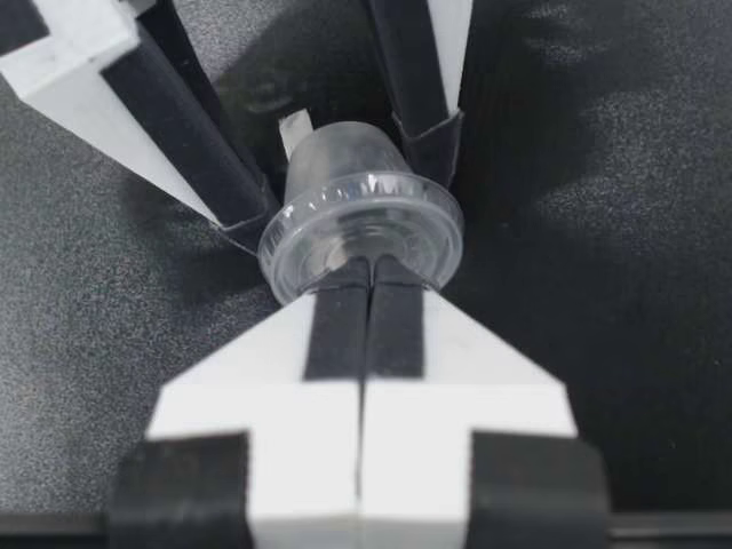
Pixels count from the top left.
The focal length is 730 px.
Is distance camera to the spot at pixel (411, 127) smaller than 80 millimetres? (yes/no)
no
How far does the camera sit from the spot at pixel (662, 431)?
161 millimetres
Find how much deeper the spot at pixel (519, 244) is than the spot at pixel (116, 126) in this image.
54 millimetres
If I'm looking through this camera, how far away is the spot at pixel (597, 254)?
175 millimetres
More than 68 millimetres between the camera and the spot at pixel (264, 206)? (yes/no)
yes
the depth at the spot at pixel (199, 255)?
203 millimetres
